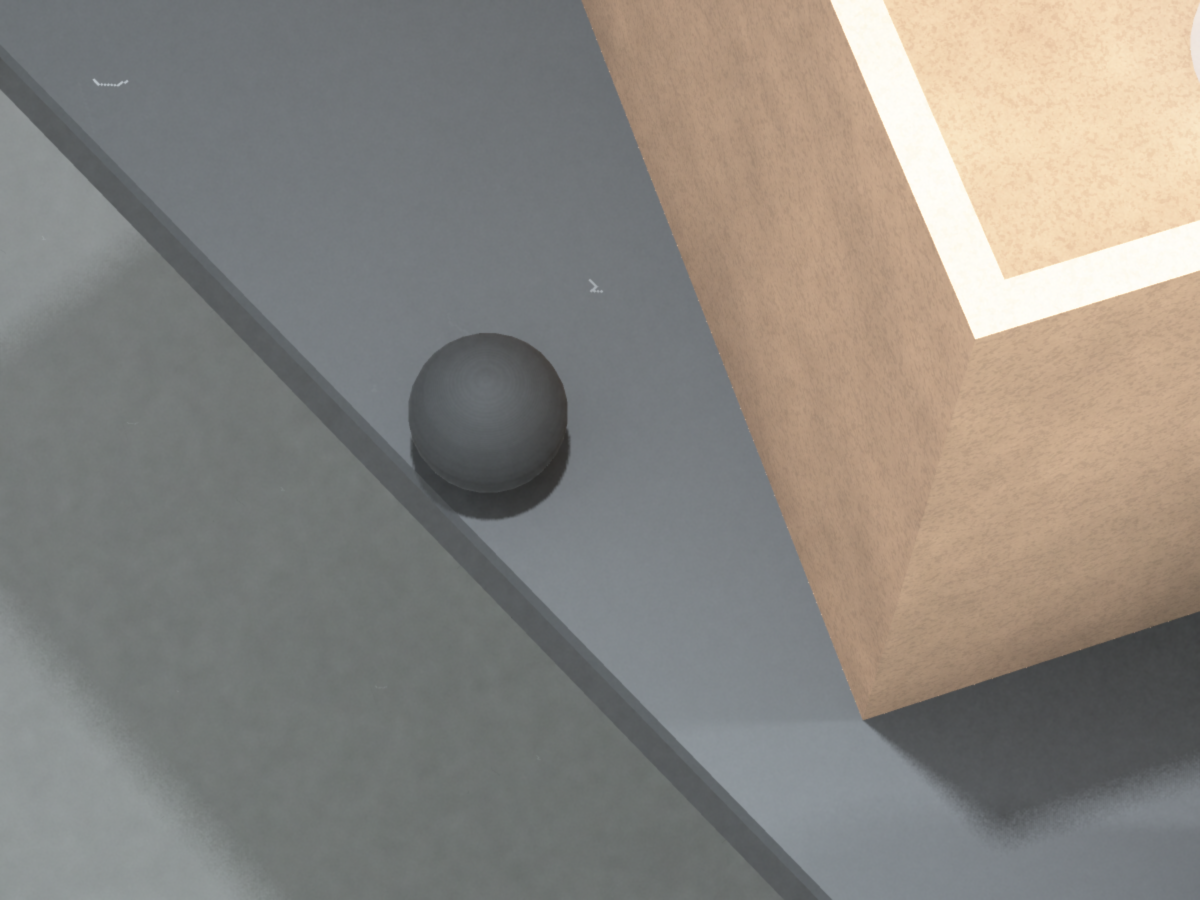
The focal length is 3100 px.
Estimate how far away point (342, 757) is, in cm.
149.3
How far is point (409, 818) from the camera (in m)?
1.481
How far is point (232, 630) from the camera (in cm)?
151.8
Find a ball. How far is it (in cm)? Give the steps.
Location: (487, 412)
Endpoints: (408, 413), (566, 413)
Apparent span = 566 − 408 = 158 px
Actual span ≈ 3.9 cm
Depth = focal length × actual span / apparent span = 3100 × 3.9 / 158 = 76.5 cm
